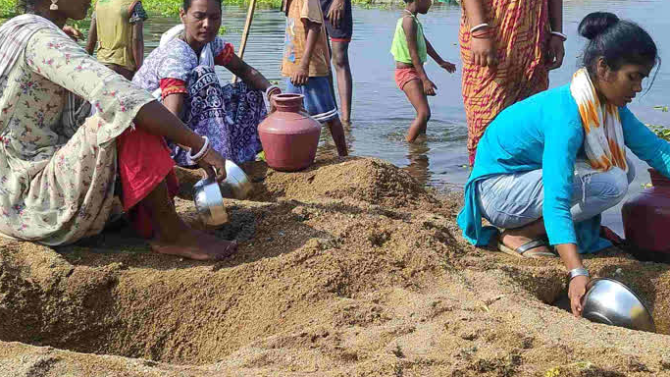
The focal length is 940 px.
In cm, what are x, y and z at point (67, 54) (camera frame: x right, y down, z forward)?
(-96, -48, 350)

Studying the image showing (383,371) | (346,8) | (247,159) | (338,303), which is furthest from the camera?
(346,8)

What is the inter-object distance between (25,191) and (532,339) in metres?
2.03

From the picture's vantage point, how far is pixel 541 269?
381 centimetres

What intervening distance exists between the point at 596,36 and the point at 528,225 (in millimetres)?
914

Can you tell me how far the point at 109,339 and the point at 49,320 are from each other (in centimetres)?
23

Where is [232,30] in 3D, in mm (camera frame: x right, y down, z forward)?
(-1285, -2005, 12102)

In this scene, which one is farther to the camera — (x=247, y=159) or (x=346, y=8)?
(x=346, y=8)

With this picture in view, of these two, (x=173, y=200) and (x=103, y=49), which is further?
(x=103, y=49)

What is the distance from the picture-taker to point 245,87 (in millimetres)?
5362

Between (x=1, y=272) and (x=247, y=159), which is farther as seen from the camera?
(x=247, y=159)

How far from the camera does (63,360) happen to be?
2.83 m

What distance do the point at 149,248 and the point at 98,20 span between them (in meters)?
2.49

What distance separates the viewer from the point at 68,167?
11.8ft

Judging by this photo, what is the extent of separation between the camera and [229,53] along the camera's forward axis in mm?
5157

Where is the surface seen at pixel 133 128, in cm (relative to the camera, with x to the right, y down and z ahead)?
(-73, -22, 351)

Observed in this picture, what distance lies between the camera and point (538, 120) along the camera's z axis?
385 cm

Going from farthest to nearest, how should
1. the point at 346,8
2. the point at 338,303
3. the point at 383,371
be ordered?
the point at 346,8
the point at 338,303
the point at 383,371

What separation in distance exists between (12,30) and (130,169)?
0.66m

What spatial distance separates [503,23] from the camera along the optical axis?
15.2 ft

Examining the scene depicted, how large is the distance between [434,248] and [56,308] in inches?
58.4

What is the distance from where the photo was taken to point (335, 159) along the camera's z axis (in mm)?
5616

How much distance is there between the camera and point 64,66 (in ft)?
11.4
